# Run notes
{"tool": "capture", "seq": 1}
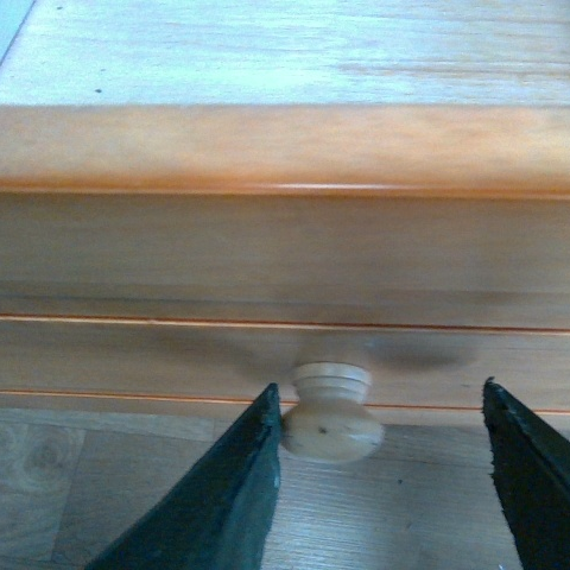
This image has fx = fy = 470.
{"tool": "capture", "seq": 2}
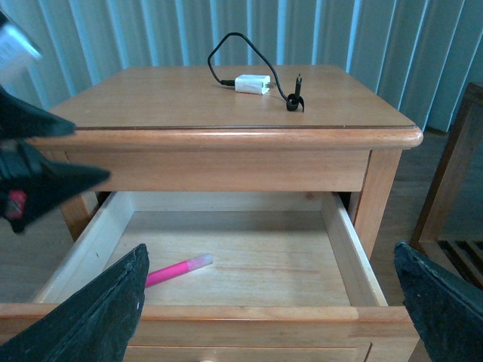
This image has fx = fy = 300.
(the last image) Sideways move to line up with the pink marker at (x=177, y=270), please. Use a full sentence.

The side-to-side move that centers the gripper on the pink marker at (x=177, y=270) is 9.8 centimetres to the left.

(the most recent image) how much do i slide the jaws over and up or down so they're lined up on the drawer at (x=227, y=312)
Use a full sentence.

The alignment correction needed for the drawer at (x=227, y=312) in the gripper frame is 2.0 centimetres to the left and 14.4 centimetres down.

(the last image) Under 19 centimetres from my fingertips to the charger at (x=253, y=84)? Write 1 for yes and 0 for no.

0

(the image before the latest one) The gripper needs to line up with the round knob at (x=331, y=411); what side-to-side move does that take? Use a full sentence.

Seen from the wrist camera, the round knob at (x=331, y=411) is offset from the fingertips by 0.9 centimetres to the left.

